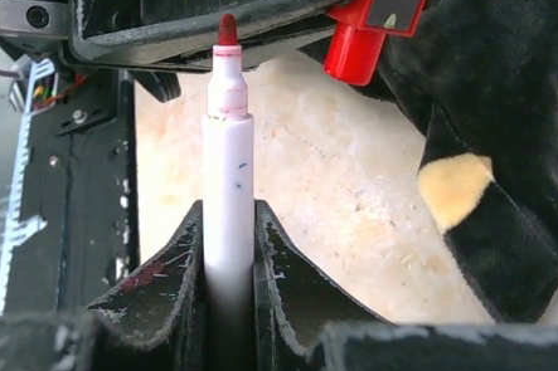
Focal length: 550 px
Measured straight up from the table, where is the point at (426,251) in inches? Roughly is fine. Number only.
0
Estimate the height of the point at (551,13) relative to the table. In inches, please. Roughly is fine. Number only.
5
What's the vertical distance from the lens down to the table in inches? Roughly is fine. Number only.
13
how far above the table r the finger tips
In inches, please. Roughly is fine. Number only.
9
